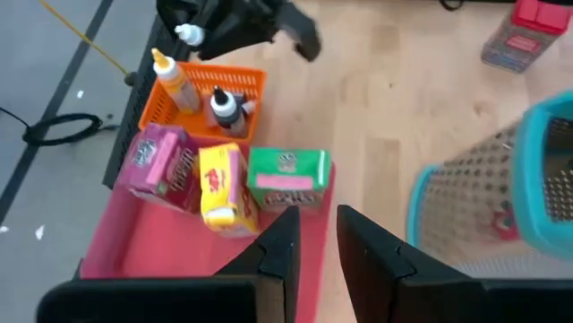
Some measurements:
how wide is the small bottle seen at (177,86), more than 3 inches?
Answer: No.
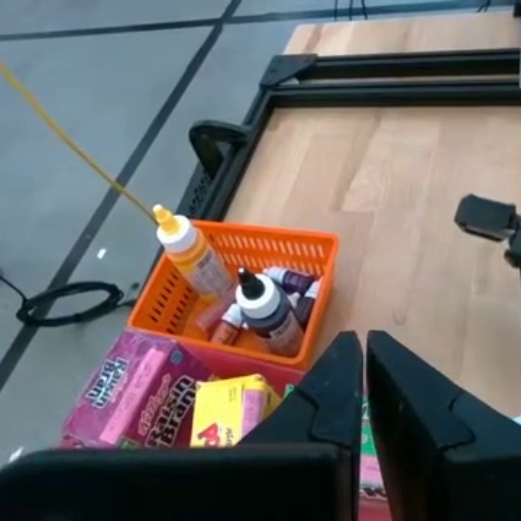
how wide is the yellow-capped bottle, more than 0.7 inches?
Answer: Yes.
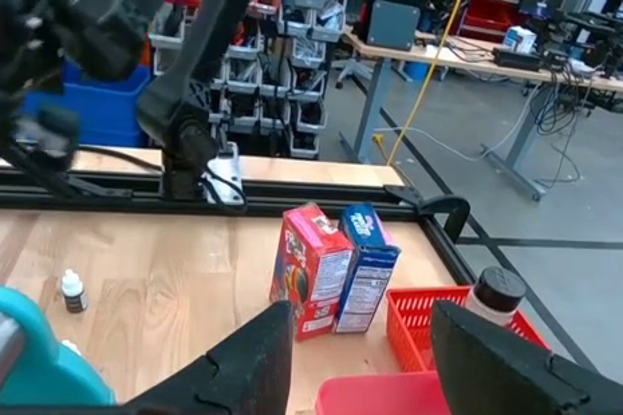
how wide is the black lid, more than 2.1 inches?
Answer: No.
